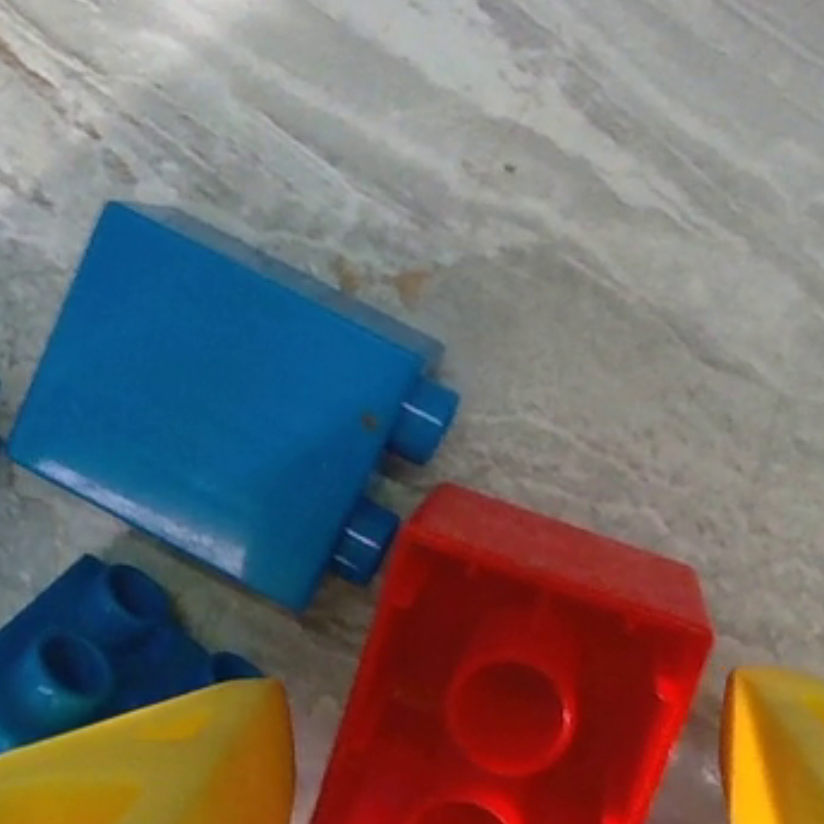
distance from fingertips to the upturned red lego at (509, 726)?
The upturned red lego at (509, 726) lies roughly 0.2 cm from the fingertips.
